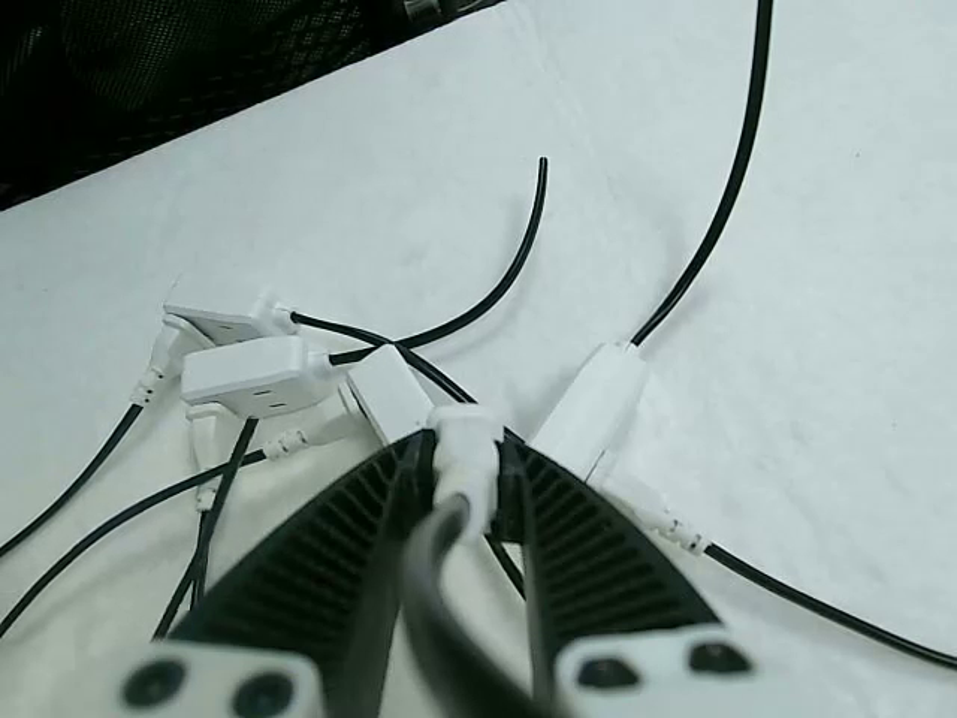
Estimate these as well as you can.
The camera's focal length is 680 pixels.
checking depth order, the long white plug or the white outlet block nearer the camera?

long white plug

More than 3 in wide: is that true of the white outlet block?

No.

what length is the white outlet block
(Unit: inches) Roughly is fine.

2

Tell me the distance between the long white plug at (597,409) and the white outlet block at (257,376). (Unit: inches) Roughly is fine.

5

